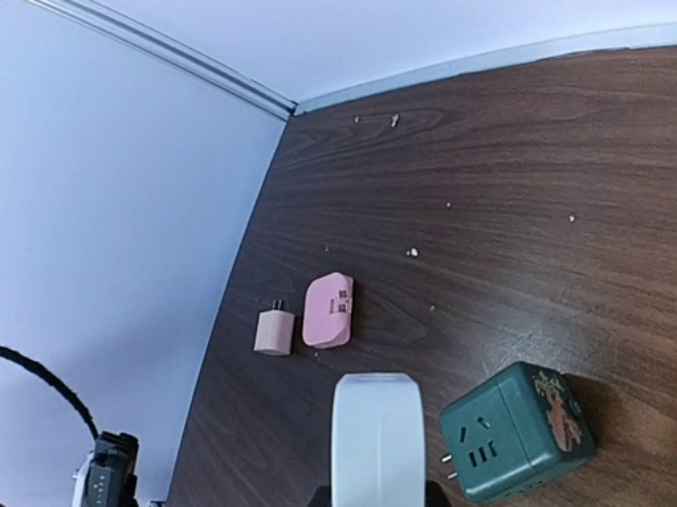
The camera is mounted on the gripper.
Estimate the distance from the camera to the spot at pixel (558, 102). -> 0.289 m
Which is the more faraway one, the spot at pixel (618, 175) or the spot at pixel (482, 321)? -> the spot at pixel (482, 321)
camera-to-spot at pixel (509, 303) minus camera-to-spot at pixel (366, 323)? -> -0.106 m
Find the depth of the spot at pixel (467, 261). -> 0.316 m
